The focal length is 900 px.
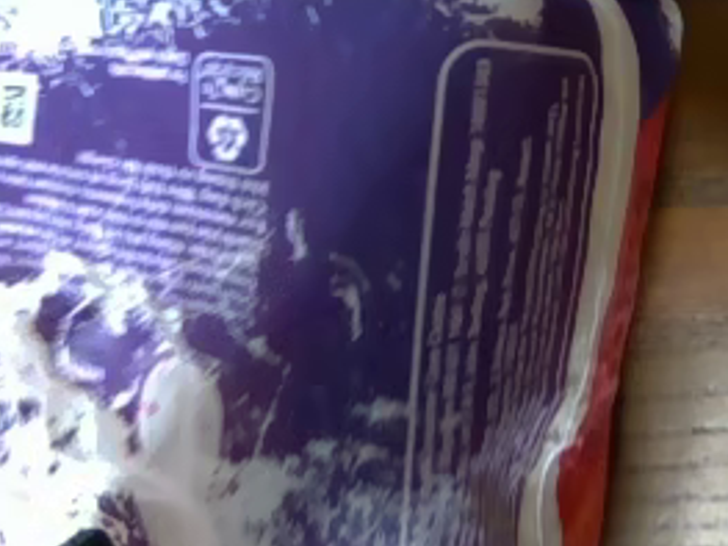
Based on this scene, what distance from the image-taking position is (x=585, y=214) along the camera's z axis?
95mm

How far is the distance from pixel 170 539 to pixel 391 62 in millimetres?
58

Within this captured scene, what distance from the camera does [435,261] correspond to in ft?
0.28

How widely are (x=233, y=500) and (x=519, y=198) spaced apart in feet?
0.14

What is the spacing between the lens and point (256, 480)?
96mm

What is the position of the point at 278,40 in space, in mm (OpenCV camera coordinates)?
(-8, -22, 86)

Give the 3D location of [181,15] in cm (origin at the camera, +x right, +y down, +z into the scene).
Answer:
(-1.8, -2.6, 9.3)

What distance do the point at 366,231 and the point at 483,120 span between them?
0.049ft

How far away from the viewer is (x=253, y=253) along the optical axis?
0.299 ft

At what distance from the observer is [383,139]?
0.08 meters

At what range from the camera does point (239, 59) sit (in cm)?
8.8

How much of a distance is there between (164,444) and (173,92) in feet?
0.12

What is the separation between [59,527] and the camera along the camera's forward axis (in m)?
0.11

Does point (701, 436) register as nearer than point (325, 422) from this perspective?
No

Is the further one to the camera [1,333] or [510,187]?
[1,333]

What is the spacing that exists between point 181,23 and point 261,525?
0.05m

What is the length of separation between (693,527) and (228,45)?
0.306 feet

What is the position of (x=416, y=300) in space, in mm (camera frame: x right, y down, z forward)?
(5, 3, 87)

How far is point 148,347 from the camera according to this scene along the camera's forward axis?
3.95 inches

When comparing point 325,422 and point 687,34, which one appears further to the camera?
point 687,34

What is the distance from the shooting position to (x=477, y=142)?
0.269 ft
